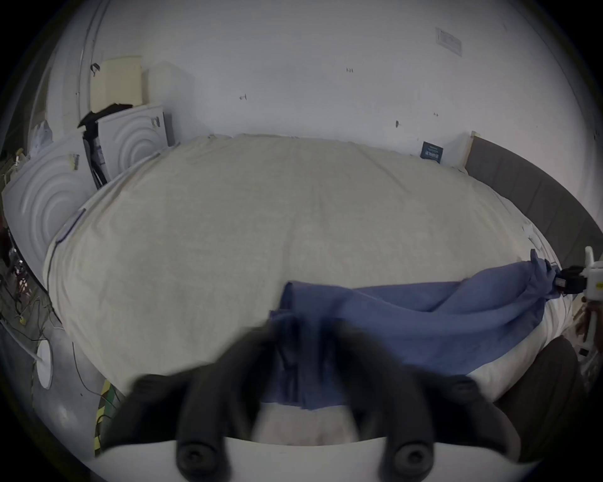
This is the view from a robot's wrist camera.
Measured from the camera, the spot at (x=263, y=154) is 54 cm away.
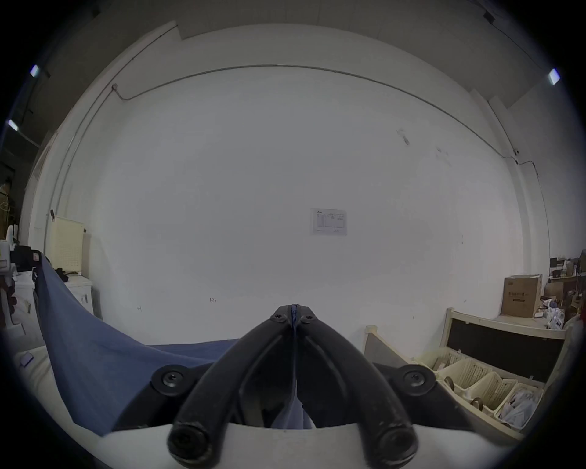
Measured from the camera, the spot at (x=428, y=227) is 110 cm away.
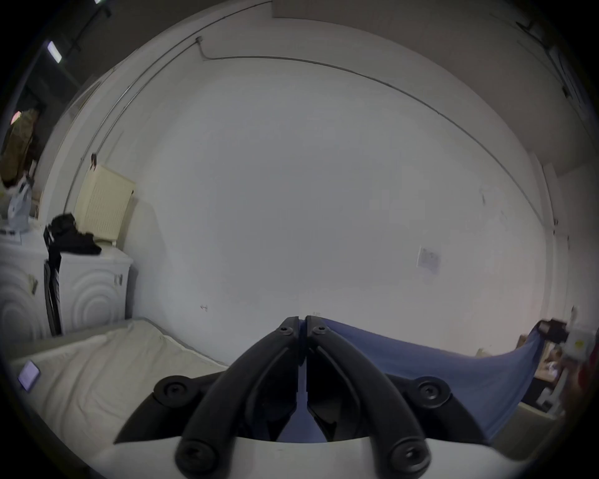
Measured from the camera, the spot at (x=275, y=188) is 103 cm away.
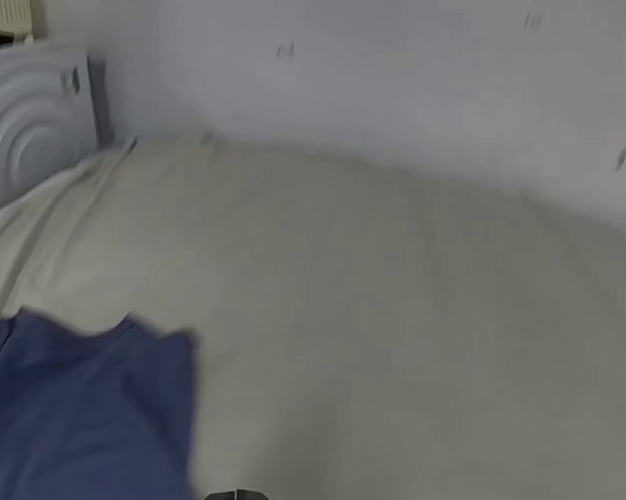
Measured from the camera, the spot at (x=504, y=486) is 27 cm away.
